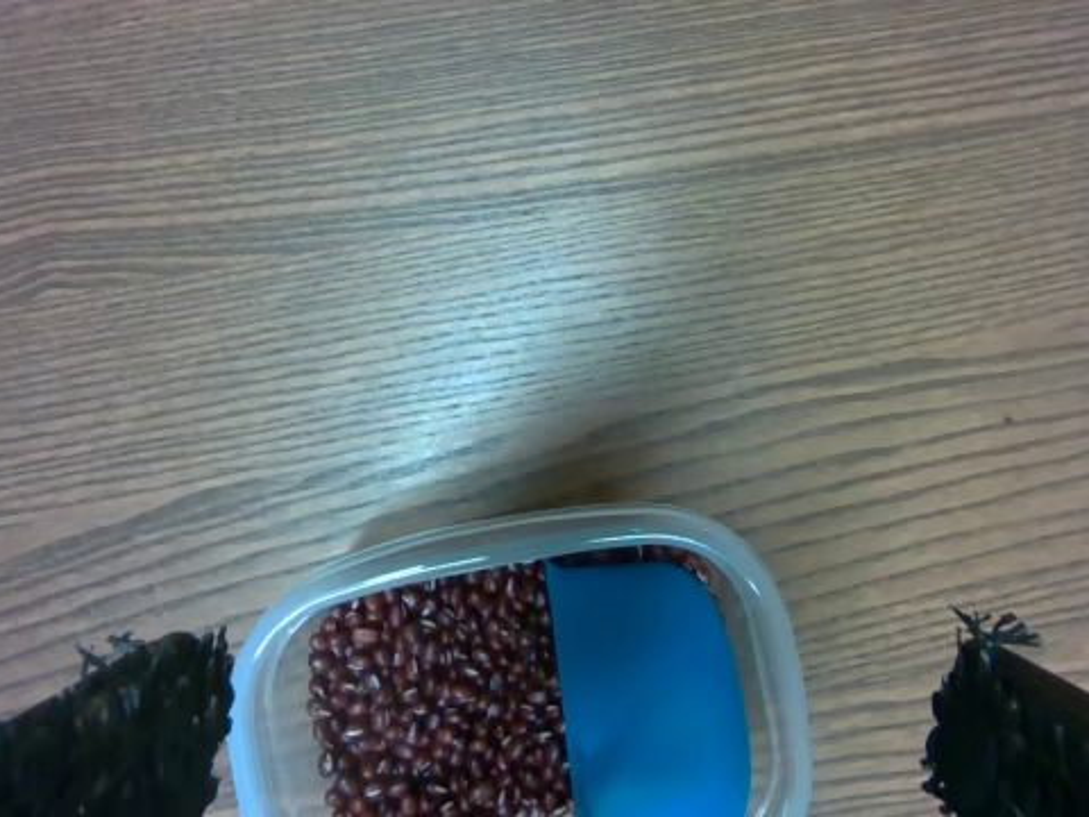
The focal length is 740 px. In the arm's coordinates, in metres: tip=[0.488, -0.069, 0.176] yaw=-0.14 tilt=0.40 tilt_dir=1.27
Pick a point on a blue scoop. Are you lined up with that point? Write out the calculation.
Blue scoop: pixel (652, 693)
Going straight down, the gripper lands at: (566, 516)
Error right in the image ≈ 0.022 m
Error up in the image ≈ -0.043 m
Image right, in the arm's axes = (cos(yaw), sin(yaw)) = (cos(-0.14), sin(-0.14)) = (0.990, -0.140)
Image up, in the arm's axes = (-sin(yaw), cos(yaw)) = (0.140, 0.990)
Move = error right × image right + error up × image up = 0.022 × (0.990, -0.140) + (-0.043) × (0.140, 0.990) = (0.016, -0.046) m
Target = tip + move = (0.488, -0.069) + (0.016, -0.046) = (0.504, -0.115) m
Distance to move = √(0.016² + (-0.046)²) = 0.049 m
Lined up (within 0.02 m)? 0.049 ≥ 0.02, so no
